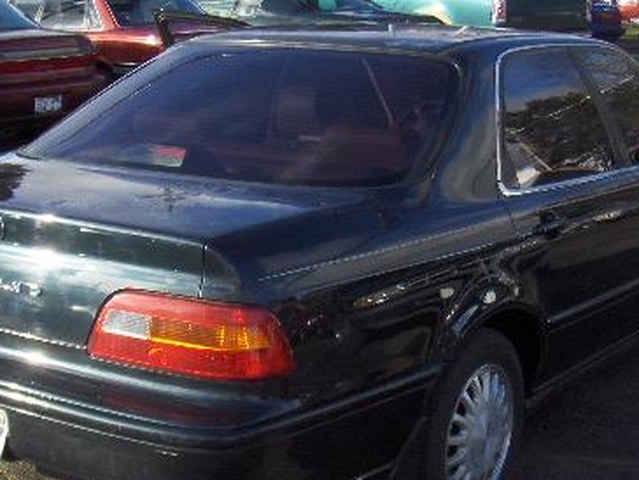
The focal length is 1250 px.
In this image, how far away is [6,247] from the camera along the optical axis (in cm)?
347

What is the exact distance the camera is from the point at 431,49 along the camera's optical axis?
4246mm

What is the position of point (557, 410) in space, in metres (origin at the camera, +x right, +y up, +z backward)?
(0.95, -0.68, -5.00)

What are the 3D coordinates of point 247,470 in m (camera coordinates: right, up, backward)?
(-0.18, -0.57, -3.09)

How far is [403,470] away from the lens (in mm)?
3580

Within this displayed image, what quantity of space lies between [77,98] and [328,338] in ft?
27.1

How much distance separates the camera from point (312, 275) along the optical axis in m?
3.26

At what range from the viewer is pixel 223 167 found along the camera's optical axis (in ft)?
13.0

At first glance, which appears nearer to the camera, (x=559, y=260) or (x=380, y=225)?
(x=380, y=225)

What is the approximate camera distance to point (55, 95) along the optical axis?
35.4ft

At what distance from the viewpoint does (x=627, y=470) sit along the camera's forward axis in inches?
174

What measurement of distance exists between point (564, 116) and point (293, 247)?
169cm

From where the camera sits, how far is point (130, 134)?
4.30 metres

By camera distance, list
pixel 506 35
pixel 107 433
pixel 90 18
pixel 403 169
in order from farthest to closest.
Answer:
pixel 90 18, pixel 506 35, pixel 403 169, pixel 107 433

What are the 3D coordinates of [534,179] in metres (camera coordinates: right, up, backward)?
(0.73, 0.20, -4.25)

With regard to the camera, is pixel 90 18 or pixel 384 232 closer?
pixel 384 232

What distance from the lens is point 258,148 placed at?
4.05 metres

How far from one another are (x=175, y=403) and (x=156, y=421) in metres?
0.07

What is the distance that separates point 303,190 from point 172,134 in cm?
70

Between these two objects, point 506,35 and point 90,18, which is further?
point 90,18

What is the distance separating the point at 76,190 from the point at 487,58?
1472 millimetres

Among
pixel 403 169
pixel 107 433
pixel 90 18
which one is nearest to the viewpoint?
pixel 107 433

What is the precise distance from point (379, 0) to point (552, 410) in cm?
1412
